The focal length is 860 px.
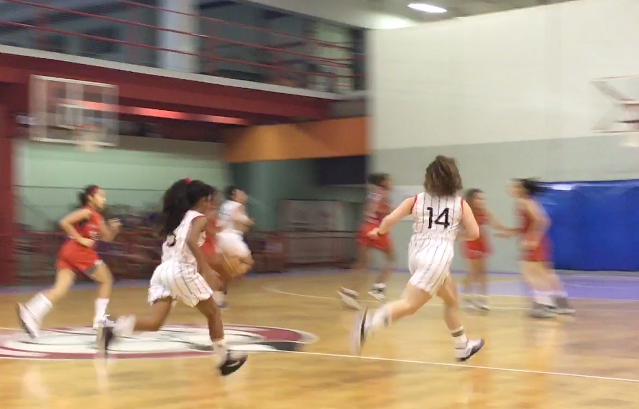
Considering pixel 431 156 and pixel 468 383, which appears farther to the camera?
pixel 431 156

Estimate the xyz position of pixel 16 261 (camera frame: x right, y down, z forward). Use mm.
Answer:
(-5874, 1096, 16703)

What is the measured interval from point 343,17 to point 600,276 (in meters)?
10.9

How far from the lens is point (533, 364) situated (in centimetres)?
687

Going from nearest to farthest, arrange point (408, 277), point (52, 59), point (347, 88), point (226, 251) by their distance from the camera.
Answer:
point (226, 251) < point (52, 59) < point (408, 277) < point (347, 88)

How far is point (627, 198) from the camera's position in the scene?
57.3 feet

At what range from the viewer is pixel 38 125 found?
15.0 m

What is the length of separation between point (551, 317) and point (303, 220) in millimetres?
14537

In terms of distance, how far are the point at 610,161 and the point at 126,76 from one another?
32.9ft

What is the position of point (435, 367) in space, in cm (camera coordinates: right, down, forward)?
(91, 128, 677)

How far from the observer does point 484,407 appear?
523 cm

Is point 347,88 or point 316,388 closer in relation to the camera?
point 316,388

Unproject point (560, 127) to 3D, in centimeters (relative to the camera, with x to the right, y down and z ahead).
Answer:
(520, -167, 1859)

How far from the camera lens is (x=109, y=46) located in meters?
19.1

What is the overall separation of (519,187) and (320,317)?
9.43ft

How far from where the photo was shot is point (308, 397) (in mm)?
5555

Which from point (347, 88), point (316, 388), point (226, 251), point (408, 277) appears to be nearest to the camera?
point (316, 388)

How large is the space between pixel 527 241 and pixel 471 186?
9853 mm

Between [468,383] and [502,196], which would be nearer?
[468,383]

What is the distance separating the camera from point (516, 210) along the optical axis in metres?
10.4

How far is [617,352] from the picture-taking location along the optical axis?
7516 millimetres

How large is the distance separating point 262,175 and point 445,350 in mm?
17175

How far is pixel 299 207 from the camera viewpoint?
24.4 meters
